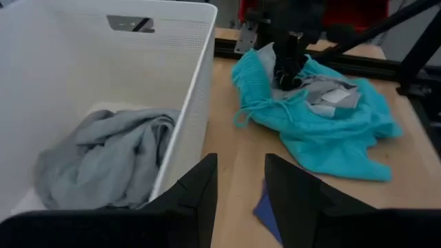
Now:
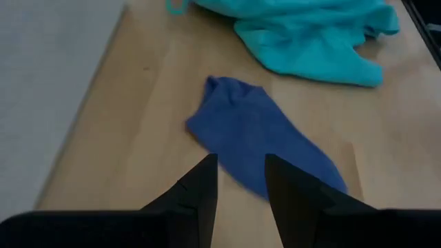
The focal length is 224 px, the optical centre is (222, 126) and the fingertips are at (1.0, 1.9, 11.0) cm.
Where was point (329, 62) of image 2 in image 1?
[346, 165]
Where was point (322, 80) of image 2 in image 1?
[343, 176]
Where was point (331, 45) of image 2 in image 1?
[347, 152]
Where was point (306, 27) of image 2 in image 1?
[330, 141]
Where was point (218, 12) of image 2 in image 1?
[269, 127]
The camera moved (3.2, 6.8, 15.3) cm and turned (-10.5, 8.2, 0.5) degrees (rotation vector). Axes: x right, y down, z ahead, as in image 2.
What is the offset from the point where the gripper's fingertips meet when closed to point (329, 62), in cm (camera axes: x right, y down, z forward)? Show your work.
Same point in image 1: (346, 165)
Lens distortion: small
Without the rotation = (346, 165) rotated by (10.5, -8.2, -0.5) degrees = (306, 121)
Shift in y = 121 - 62 = 59 px
Pixels from centre = 121 - 126 = -5 px
Depth = (focal length * move down - pixels from centre * move ahead) / shift = (224 * 6.8 - (-5) * 15.3) / 59 = (1523.2 - (-76.5)) / 59 = 1599.7 / 59 = 27.1 cm
Right of the camera ~ 13.1 cm
Down from the camera ~ -7.8 cm
From the fingertips = (right, down, depth) - fingertips = (13.1, -7.8, 27.1) - (1.0, 1.9, 11.0) = (12.1, -9.7, 16.1) cm
Between the fingers? no
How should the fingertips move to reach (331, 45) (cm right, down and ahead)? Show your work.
Same point in image 1: (347, 152)
Lens distortion: small
Without the rotation = (347, 152) rotated by (10.5, -8.2, -0.5) degrees = (307, 110)
Shift in y = 110 - 45 = 65 px
Pixels from centre = 110 - 126 = -16 px
Depth = (focal length * move down - pixels from centre * move ahead) / shift = (224 * 6.8 - (-16) * 15.3) / 65 = (1523.2 - (-244.8)) / 65 = 1768 / 65 = 27.2 cm
Right of the camera ~ 13.3 cm
Down from the camera ~ -9.9 cm
From the fingertips = (right, down, depth) - fingertips = (13.3, -9.9, 27.2) - (1.0, 1.9, 11.0) = (12.3, -11.8, 16.2) cm
Between the fingers? no
